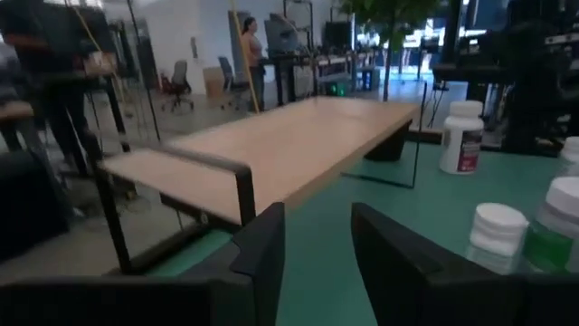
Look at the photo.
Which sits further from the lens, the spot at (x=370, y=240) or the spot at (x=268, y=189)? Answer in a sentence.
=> Comparing how far the spot at (x=268, y=189) and the spot at (x=370, y=240) are from the camera, the farther is the spot at (x=268, y=189).
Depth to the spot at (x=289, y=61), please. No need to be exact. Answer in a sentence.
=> The camera is separated from the spot at (x=289, y=61) by 4.3 m.
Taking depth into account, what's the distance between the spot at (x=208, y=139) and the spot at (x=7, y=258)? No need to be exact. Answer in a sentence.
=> The distance separating the spot at (x=208, y=139) and the spot at (x=7, y=258) is roughly 2.3 m.
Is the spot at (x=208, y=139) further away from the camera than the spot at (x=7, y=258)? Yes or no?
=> No
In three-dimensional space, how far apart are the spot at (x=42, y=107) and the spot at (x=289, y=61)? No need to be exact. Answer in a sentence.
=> The 3D distance between the spot at (x=42, y=107) and the spot at (x=289, y=61) comes to 3.0 m.
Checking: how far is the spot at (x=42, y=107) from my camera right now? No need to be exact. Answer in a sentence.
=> The camera is separated from the spot at (x=42, y=107) by 2.4 m.
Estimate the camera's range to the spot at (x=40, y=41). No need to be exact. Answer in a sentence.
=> The distance between the camera and the spot at (x=40, y=41) comes out to 2.1 m.
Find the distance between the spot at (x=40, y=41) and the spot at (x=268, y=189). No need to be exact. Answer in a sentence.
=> A straight line from the spot at (x=40, y=41) to the spot at (x=268, y=189) would be 2.7 m long.
